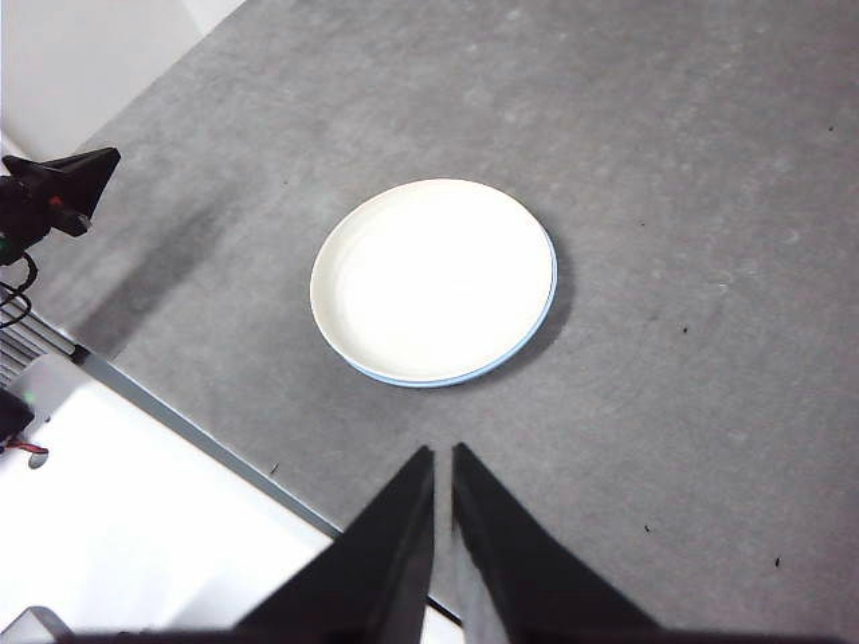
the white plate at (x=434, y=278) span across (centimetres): 19.4
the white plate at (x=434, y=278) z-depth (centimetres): 52.0
